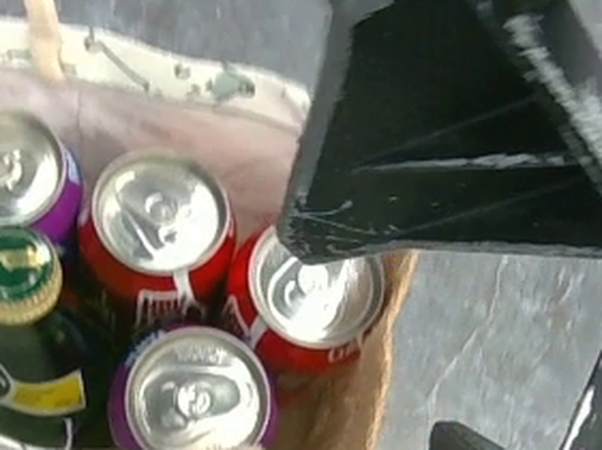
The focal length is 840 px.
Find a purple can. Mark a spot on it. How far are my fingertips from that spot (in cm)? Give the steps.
Where the fingertips would meet: pixel (194, 438), depth ~ 14.9 cm
Purple can: pixel (191, 393), depth ~ 30.6 cm
Ahead = object depth - fingertip depth = 30.6 - 14.9 = 15.7 cm
Right of the fingertips ~ -0.4 cm
Down from the fingertips ~ 0.4 cm
Straight-line distance = sqrt(ahead**2 + right**2 + down**2) = sqrt(15.7**2 + (-0.4)**2 + 0.4**2) = 15.7 cm
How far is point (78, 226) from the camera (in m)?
0.341
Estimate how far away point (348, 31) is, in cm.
12.0
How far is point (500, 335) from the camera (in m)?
0.458
